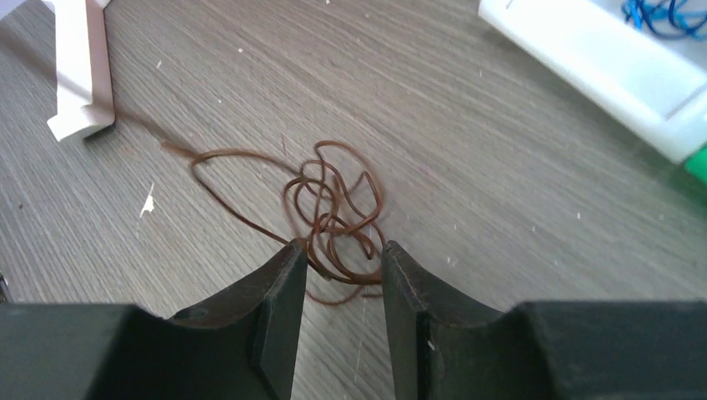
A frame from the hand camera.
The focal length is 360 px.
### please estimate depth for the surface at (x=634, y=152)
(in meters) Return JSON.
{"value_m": 0.173}

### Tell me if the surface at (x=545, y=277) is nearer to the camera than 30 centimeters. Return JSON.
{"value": true}

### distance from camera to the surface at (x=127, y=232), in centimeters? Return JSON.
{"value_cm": 22.2}

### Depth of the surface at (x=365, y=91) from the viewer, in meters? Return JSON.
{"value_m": 0.223}

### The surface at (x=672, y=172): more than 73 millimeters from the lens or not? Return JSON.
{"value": true}

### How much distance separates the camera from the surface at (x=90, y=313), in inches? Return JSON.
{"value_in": 1.3}

